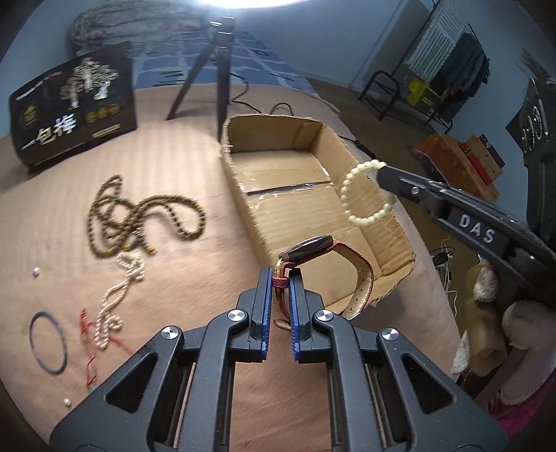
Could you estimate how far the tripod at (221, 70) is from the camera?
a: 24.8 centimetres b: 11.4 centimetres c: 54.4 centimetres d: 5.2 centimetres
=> a
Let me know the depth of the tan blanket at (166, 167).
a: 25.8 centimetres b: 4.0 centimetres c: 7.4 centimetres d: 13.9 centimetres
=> a
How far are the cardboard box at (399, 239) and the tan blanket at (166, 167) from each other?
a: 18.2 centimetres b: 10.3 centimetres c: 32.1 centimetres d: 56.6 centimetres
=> c
